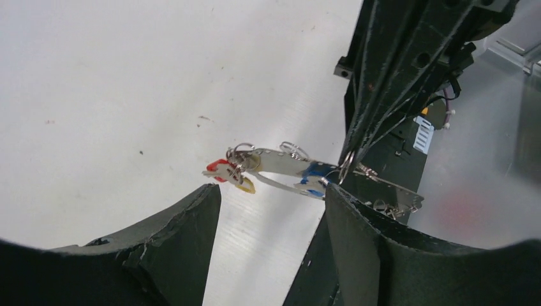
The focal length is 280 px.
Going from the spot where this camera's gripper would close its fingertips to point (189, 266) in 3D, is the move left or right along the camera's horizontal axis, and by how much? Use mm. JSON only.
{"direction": "left", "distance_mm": 29}

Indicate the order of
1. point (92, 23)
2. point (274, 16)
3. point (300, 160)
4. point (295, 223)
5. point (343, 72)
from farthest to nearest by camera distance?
point (274, 16) > point (92, 23) > point (295, 223) > point (343, 72) > point (300, 160)

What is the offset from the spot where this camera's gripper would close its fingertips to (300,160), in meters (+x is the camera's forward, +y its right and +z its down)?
(0.054, 0.020, -0.014)

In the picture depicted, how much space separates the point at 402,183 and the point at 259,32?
0.370 meters

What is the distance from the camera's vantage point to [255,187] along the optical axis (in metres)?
0.411

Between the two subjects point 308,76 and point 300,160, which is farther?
point 308,76

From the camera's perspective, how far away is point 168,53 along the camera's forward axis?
1.514ft

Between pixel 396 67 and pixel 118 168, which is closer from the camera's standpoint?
pixel 396 67

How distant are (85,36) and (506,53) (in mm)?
858

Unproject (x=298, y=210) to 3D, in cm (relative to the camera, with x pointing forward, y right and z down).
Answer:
(41.3, 3.6, 8.1)

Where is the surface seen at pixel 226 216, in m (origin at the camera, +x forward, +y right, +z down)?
(0.391, -0.067, 0.086)

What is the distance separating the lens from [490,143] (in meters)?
0.529

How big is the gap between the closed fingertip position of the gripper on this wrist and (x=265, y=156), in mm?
63

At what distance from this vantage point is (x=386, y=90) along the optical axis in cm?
17.8

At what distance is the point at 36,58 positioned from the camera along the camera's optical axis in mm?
416

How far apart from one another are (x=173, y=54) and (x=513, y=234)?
25.78 inches

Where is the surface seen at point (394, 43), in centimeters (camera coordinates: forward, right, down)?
(17.2, 7.5, -7.0)

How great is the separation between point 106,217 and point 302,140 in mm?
303

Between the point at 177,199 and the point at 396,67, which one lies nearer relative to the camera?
the point at 396,67

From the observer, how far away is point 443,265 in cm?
4.6

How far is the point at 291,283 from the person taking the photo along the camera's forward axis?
37.5 centimetres

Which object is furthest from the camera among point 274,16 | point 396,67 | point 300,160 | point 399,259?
point 274,16

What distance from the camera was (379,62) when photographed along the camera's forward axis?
178 mm

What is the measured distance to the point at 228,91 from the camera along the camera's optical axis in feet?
1.508

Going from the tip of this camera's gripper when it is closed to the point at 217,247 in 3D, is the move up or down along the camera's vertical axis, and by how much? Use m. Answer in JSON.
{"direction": "down", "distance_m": 0.106}

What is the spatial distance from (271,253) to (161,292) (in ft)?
1.065

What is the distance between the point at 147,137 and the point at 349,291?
1.256ft
